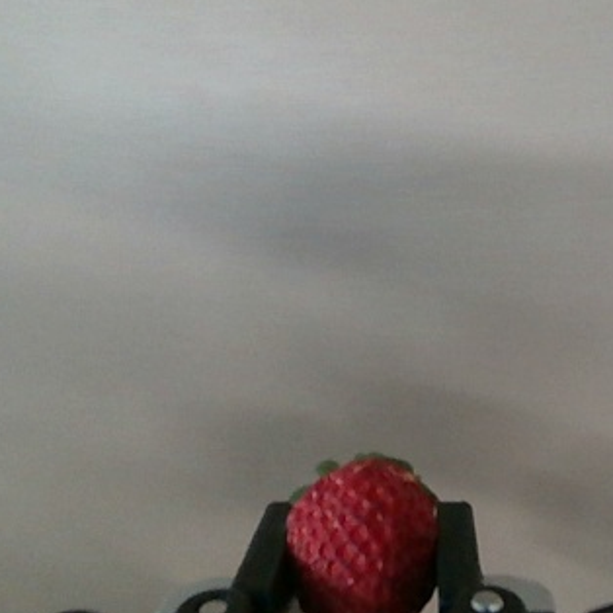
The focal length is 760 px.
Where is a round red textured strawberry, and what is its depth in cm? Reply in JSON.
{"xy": [364, 528], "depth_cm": 13.2}
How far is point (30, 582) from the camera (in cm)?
28.6
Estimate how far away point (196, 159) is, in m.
0.25
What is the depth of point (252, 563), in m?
0.13
